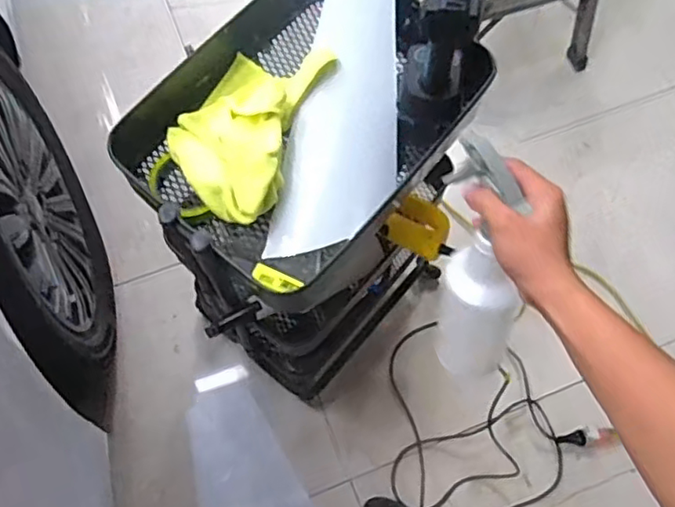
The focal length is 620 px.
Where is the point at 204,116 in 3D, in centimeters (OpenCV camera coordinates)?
(-16.7, -17.2, 77.4)

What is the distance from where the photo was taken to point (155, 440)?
4.328 ft

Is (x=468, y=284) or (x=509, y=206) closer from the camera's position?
(x=509, y=206)

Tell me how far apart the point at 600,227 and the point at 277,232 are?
1.125 meters

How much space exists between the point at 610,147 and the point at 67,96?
1443 millimetres

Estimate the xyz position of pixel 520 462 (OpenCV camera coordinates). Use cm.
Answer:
(38.3, 43.8, 129.2)

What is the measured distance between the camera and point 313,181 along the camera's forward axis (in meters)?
0.787

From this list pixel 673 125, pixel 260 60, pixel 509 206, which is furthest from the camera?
pixel 673 125

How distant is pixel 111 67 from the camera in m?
1.723

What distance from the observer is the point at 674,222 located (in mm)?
1555

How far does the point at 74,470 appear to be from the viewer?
33.35 inches

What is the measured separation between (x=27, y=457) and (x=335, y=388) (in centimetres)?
68.6

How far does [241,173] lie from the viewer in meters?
0.738

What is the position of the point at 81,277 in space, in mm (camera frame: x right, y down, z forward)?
(-514, 48, 1236)

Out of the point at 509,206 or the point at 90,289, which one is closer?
the point at 509,206

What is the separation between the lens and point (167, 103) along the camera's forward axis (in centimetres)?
78.3

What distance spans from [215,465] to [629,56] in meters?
1.470

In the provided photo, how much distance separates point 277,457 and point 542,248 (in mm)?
945

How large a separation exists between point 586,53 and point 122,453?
1531 millimetres

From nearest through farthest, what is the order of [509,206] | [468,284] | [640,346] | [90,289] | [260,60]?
1. [640,346]
2. [509,206]
3. [468,284]
4. [260,60]
5. [90,289]

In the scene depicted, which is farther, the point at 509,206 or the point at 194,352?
the point at 194,352

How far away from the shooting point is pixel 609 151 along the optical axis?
160.1 cm

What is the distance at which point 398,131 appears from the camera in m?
0.778
